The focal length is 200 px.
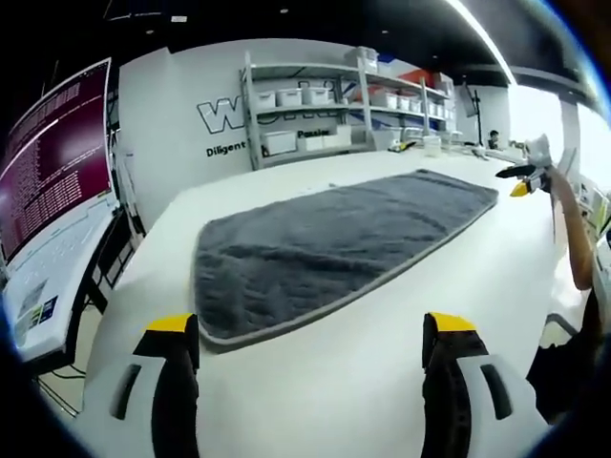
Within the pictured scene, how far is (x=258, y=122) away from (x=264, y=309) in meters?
2.783

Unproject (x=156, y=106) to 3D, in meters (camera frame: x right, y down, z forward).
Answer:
(-1.915, -1.529, 1.619)

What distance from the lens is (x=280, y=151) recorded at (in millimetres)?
2358

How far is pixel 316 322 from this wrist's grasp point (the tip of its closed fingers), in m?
0.059

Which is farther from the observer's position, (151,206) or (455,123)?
(455,123)

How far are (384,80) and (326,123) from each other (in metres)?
1.284

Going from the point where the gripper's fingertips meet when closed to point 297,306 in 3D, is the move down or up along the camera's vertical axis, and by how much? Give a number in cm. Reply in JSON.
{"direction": "down", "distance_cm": 2.5}

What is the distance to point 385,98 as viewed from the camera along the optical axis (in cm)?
253.5

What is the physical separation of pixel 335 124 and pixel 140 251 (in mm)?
3202

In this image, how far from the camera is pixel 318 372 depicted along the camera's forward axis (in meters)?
0.124

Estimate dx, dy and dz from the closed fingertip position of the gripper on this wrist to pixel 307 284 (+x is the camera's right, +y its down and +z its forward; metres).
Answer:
(0.001, 0.009, 0.088)

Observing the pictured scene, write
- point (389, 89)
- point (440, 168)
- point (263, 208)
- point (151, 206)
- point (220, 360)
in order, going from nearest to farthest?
point (220, 360)
point (263, 208)
point (440, 168)
point (151, 206)
point (389, 89)

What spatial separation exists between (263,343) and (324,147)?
99.85 inches

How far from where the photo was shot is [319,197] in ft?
1.511

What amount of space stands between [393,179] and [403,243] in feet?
1.193

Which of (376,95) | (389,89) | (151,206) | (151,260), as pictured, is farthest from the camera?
(389,89)

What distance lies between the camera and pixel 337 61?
2.491 metres

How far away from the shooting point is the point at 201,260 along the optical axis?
0.275 meters

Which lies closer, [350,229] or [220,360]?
[220,360]

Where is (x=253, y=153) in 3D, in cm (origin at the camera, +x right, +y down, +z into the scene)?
(-73.9, -99.7, 246.6)

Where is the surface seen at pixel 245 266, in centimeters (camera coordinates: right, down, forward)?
(-8.3, 4.9, 25.3)

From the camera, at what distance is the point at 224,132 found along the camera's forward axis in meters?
2.277

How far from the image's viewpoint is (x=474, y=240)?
23.5 cm

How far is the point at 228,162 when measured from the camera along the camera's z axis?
8.017ft

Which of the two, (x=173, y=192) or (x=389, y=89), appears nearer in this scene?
(x=173, y=192)

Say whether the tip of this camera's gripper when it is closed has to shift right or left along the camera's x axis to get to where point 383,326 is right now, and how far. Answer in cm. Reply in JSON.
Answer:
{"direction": "right", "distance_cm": 6.7}

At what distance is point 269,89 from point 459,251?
9.750ft
